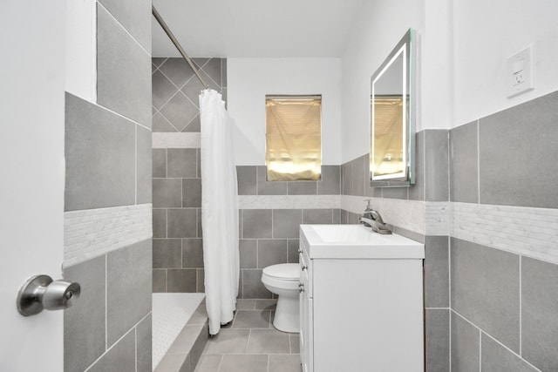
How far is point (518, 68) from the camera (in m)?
0.85
